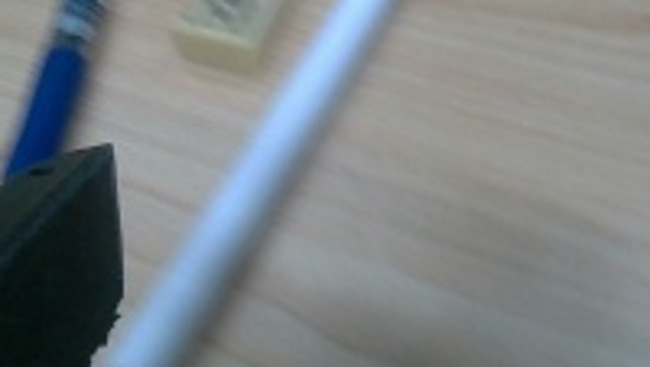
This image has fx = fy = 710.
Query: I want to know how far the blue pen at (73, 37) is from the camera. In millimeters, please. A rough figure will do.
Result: The camera sees the blue pen at (73, 37) at a depth of 182 millimeters.
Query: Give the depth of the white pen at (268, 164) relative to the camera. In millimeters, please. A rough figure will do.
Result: Measured from the camera, the white pen at (268, 164) is 159 millimeters away.
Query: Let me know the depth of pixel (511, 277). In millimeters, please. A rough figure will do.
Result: Pixel (511, 277) sits 154 millimeters from the camera.
